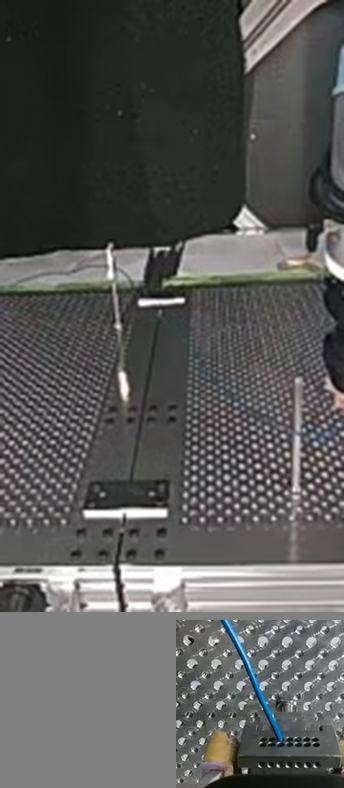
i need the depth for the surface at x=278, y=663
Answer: ~24.6 centimetres.
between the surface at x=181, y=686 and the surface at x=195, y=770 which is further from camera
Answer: The surface at x=195, y=770.
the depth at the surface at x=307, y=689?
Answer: ~25.7 centimetres.
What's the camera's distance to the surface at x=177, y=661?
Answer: ~24.9 centimetres.
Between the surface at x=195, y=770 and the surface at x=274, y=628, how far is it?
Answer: ~16.8 centimetres.
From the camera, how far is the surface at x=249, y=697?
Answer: ~26.4 centimetres.
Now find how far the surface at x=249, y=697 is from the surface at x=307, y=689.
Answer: ~5.4 centimetres.
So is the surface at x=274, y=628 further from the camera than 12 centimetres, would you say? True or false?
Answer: True.
